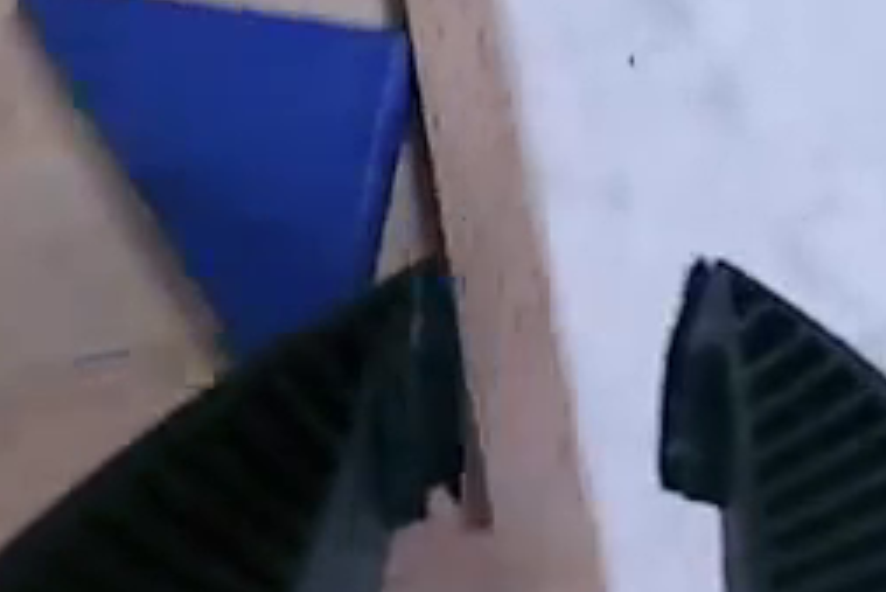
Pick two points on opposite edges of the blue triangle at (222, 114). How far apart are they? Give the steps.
Actual size: about 3.3 cm
Endpoints: (124, 175), (368, 24)
Size in the image = sqrt((368 - 124)^2 + (175 - 24)^2) = 287 px
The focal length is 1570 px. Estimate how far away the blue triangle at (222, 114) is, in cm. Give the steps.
Depth = focal length * actual size / size in the image = 1570 * 3.3 / 287 = 18.1 cm
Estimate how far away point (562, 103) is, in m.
0.18
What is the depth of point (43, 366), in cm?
18.2
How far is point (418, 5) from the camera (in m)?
0.18
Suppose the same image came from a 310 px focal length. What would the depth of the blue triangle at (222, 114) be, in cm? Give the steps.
Depth = focal length * actual size / size in the image = 310 * 3.3 / 287 = 3.6 cm
